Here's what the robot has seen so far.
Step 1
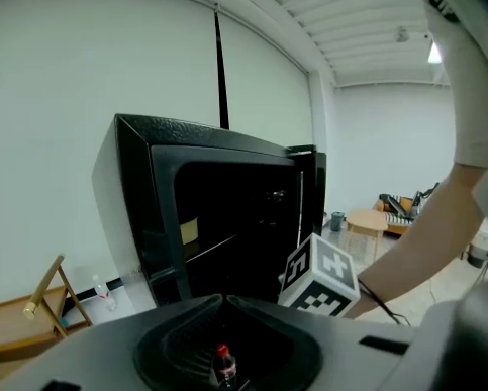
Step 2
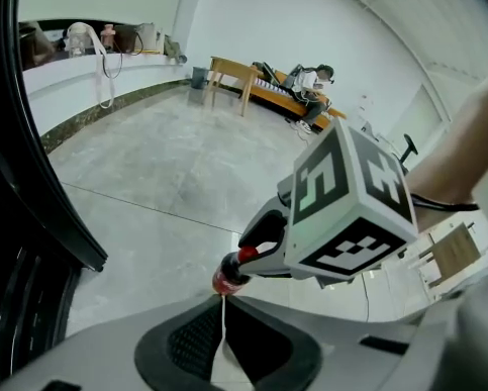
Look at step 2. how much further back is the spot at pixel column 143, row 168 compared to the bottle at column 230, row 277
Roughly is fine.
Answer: 12 inches
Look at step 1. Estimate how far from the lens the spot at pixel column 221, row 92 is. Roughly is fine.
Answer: 43 inches
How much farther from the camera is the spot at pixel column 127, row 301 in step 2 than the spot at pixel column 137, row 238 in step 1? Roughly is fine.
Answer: 6 inches
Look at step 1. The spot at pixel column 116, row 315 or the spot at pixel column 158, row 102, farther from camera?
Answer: the spot at pixel column 158, row 102
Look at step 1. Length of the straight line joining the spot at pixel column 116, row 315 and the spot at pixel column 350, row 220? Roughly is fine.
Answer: 92 inches
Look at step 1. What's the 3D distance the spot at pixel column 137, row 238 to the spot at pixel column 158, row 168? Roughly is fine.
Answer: 2 inches
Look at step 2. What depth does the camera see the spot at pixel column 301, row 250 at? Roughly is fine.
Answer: 3 inches
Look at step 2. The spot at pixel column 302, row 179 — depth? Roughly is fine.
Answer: 5 inches
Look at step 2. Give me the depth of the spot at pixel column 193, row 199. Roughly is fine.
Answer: 20 inches
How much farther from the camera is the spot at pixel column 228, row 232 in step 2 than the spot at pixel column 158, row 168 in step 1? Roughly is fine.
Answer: 15 inches
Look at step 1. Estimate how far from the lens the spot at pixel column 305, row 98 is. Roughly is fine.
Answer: 83 inches
